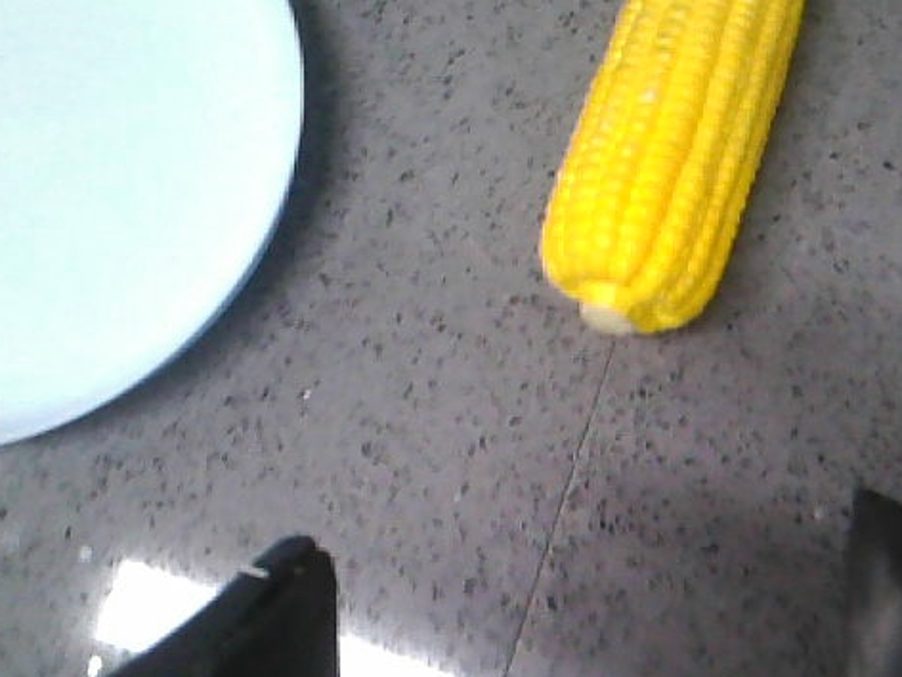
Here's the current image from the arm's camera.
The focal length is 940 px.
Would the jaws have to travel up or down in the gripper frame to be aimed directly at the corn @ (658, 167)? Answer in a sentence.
For pointing at the corn @ (658, 167), the required vertical shift in the gripper's own frame is up.

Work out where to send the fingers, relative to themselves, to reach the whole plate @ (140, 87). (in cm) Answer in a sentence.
The fingertips need to go 13.8 centimetres to the left, 4.2 centimetres up and 19.9 centimetres forward.

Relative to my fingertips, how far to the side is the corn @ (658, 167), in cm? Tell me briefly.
Just about 1.5 centimetres to the right.

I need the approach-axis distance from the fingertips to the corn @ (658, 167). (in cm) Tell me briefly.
Estimated 13.1 centimetres.

